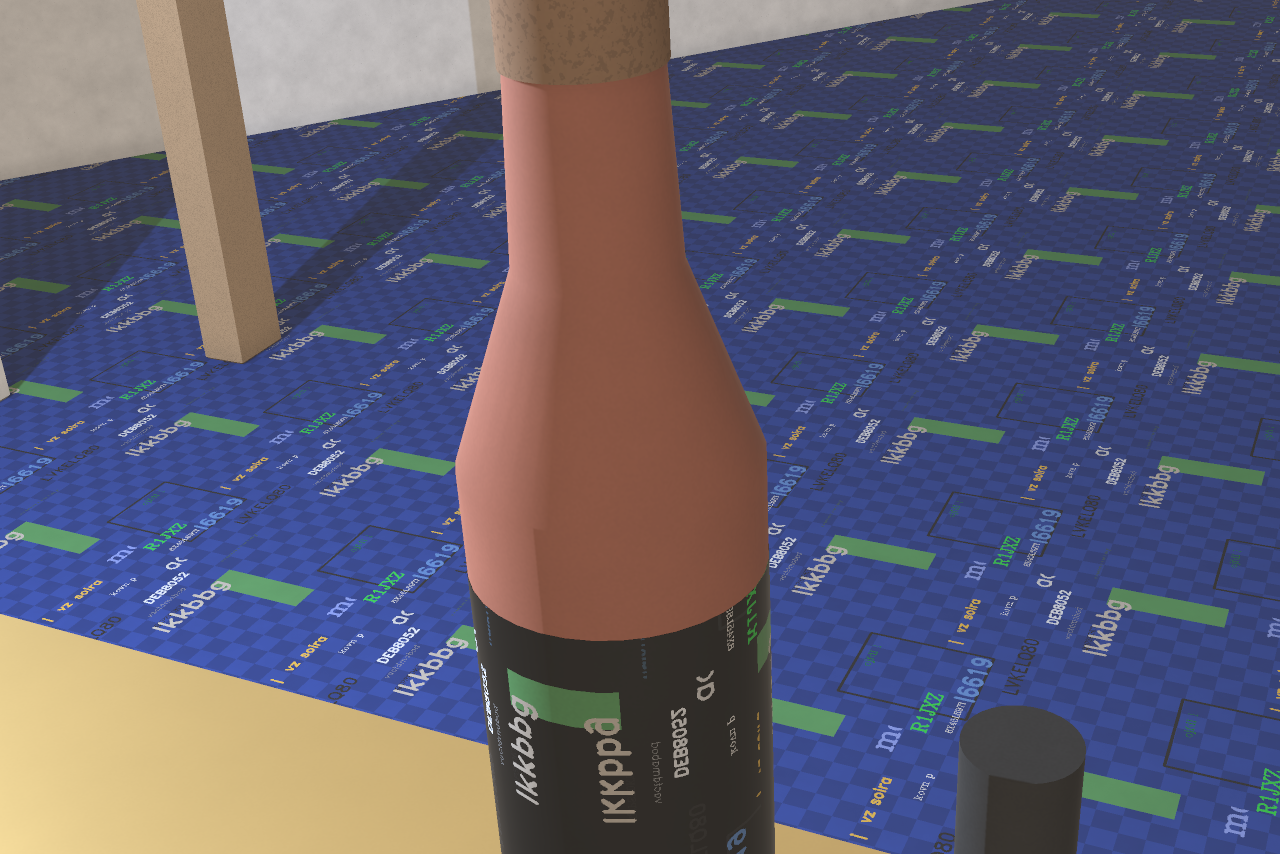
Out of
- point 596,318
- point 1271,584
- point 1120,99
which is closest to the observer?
point 596,318

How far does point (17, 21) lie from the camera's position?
312.5 centimetres

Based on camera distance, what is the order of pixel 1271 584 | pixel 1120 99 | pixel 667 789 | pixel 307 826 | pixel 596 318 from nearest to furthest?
pixel 596 318 < pixel 667 789 < pixel 307 826 < pixel 1271 584 < pixel 1120 99

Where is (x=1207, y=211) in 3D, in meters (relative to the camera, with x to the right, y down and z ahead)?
(0.955, -0.363, 2.716)

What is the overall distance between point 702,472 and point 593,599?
0.099 ft

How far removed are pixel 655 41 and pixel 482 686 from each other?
135 millimetres

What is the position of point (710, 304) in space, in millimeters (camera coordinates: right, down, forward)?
(108, -188, 2479)

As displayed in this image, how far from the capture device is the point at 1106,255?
2.568 metres

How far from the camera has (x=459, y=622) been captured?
1.746m

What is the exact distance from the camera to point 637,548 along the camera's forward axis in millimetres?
286

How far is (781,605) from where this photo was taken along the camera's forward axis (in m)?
1.741

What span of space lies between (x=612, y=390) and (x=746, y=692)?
0.236ft

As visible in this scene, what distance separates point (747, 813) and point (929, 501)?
1624 mm

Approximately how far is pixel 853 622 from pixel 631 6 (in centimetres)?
149.0

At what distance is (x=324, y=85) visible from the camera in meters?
3.441

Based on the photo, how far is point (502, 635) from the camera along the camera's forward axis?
30.5 cm

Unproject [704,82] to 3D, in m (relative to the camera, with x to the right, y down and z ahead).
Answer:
(0.143, -0.765, 3.585)

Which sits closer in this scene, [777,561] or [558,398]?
[558,398]

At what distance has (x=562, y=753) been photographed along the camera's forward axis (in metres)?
0.310

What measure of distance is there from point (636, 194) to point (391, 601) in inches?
61.37

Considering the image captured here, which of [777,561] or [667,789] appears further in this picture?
[777,561]

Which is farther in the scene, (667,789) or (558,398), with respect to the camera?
(667,789)

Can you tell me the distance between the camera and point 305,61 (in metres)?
3.403
